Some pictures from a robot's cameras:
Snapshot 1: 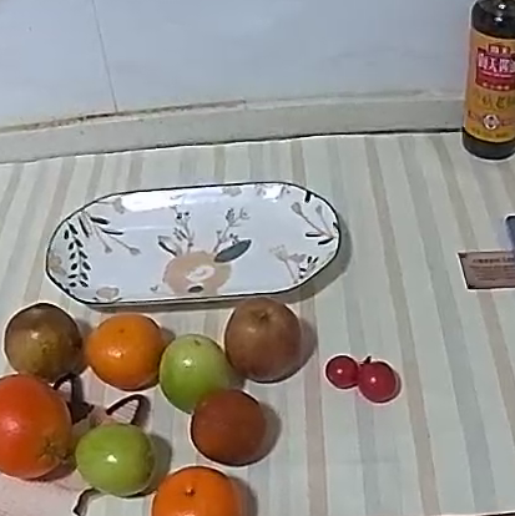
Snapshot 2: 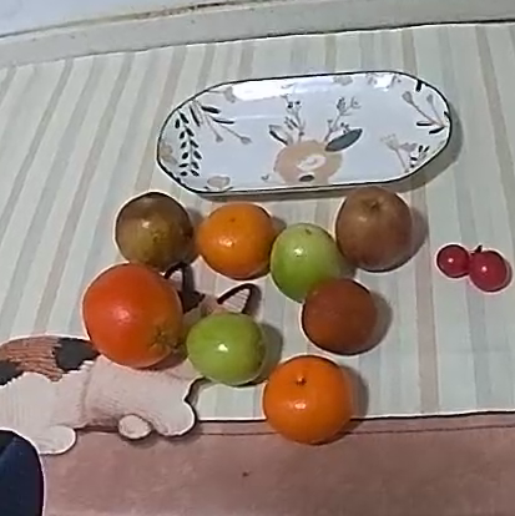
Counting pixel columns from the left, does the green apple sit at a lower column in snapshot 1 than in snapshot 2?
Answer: Yes.
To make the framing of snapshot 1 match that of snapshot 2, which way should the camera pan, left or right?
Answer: Left.
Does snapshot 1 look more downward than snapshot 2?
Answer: No.
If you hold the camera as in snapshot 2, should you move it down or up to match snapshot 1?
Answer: Up.
